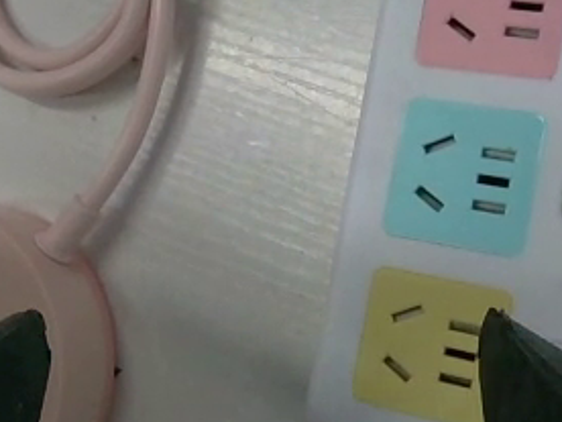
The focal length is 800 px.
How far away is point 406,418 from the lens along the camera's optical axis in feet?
0.628

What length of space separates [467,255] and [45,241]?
128 millimetres

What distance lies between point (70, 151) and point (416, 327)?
133mm

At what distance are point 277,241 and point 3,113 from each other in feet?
0.360

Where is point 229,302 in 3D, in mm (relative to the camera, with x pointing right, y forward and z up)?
(-16, 241, -28)

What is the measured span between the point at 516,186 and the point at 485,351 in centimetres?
5.7

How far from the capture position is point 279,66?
24.1 cm

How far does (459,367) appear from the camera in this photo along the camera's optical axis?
7.40 inches

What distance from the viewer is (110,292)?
25.5cm

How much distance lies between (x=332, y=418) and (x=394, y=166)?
2.54 inches

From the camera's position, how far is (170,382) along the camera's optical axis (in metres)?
0.246

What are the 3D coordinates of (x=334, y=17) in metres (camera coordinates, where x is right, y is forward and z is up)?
(0.016, 0.236, 0.056)

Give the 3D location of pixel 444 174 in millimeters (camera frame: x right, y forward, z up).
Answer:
(39, 192, 9)

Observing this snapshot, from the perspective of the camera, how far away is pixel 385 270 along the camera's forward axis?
19.5 cm

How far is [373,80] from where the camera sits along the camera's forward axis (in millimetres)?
200

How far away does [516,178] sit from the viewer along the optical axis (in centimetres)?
18.6

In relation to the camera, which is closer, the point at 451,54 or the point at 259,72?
the point at 451,54

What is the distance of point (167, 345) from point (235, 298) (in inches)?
1.06

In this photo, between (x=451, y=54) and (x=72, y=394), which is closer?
(x=451, y=54)

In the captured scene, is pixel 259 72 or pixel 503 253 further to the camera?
pixel 259 72

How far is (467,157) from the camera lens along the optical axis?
190mm
